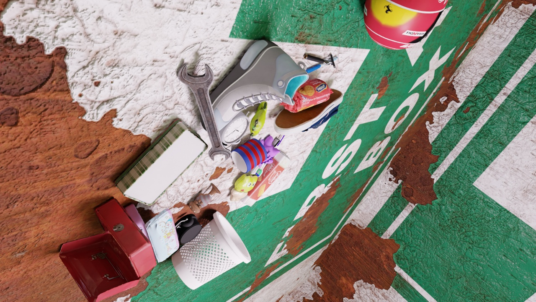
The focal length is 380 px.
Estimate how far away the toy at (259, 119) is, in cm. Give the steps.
Edges: (267, 103), (250, 136)
True size ≈ 9.9 cm
Size in pixels = √((267 - 250)² + (136 - 103)²) = 37 px
Distance = focal length · true size / size in pixels = 380 · 9.9 / 37 = 101.7 cm
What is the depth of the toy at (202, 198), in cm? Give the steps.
Edges: (191, 210), (216, 186)
True size ≈ 10.1 cm
Size in pixels = √((216 - 191)² + (210 - 186)²) = 35 px
Distance = focal length · true size / size in pixels = 380 · 10.1 / 35 = 109.7 cm
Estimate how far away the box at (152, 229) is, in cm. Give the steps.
Edges: (130, 204), (165, 260)
True size ≈ 17.0 cm
Size in pixels = √((165 - 130)² + (260 - 204)²) = 66 px
Distance = focal length · true size / size in pixels = 380 · 17.0 / 66 = 97.9 cm
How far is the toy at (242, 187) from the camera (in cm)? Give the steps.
Edges: (255, 174), (231, 200)
True size ≈ 11.7 cm
Size in pixels = √((255 - 231)² + (200 - 174)²) = 35 px
Distance = focal length · true size / size in pixels = 380 · 11.7 / 35 = 127.0 cm
